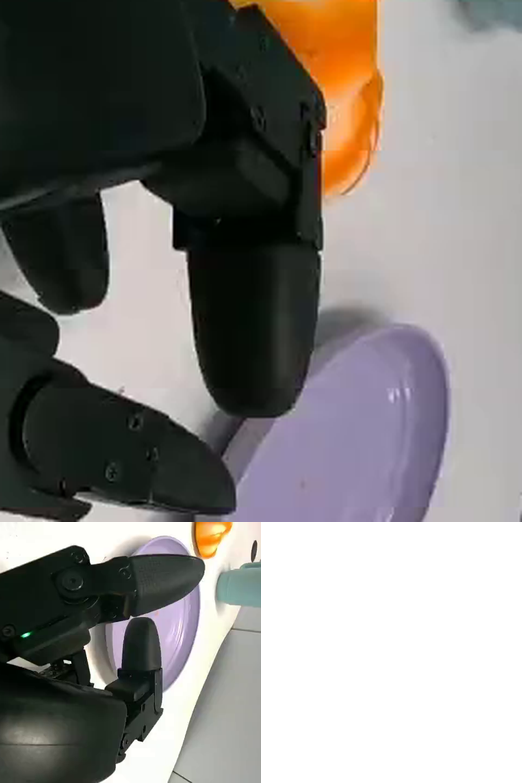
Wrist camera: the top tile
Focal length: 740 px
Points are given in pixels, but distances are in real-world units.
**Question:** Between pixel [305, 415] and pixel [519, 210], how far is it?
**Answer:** 21.9 cm

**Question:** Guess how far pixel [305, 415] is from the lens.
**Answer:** 31.9 cm

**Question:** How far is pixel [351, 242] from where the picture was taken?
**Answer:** 32.0 cm

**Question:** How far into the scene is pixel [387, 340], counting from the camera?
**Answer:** 34.2 cm

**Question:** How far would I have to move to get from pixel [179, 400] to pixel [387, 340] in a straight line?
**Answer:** 12.1 cm

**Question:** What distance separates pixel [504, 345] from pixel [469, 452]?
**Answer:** 7.8 cm

